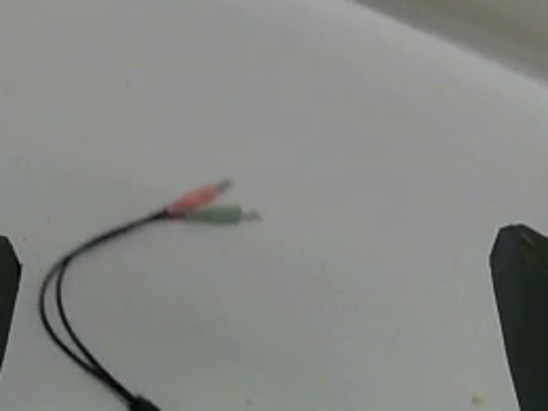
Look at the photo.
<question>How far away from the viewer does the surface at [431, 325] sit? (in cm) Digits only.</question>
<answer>49.0</answer>
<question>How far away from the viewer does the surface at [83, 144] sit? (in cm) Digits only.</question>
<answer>50.9</answer>
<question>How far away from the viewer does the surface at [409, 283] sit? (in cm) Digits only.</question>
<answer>50.2</answer>
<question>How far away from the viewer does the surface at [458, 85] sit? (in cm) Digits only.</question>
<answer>60.1</answer>
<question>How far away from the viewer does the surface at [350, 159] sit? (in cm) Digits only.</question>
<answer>54.4</answer>
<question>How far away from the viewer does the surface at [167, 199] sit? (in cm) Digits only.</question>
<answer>50.0</answer>
